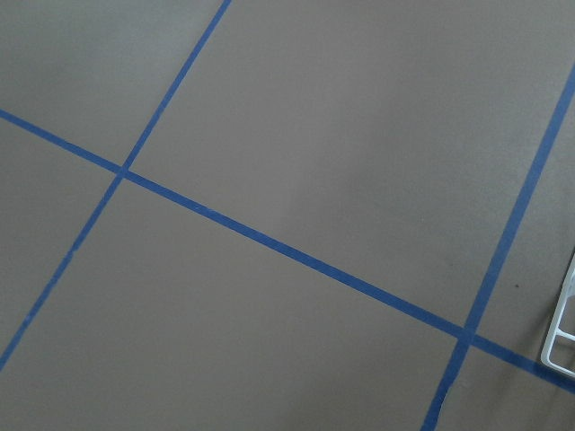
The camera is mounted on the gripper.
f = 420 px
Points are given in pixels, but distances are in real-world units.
Tell me how far it is between point (314,175) and point (53,35). Approximately 17.3 inches.
Between point (70,365) and point (53,35), which is further from where the shot was taken? Point (53,35).
Which one is closer to the lens, point (63,38) or point (92,181), in this image? Point (92,181).
